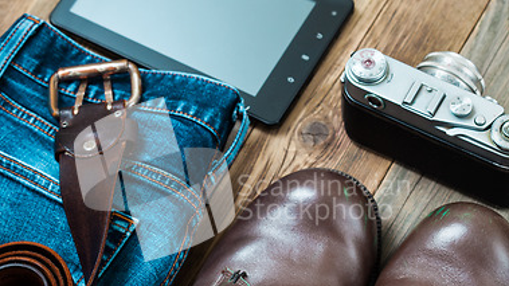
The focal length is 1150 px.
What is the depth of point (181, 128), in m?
0.74
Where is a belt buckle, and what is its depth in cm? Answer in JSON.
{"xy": [93, 73], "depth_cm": 75.2}
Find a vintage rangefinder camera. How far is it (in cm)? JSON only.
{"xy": [438, 122], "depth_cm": 69.1}
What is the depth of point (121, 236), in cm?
72.2
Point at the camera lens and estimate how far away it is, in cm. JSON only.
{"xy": [454, 71], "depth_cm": 71.5}
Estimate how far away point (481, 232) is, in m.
0.72
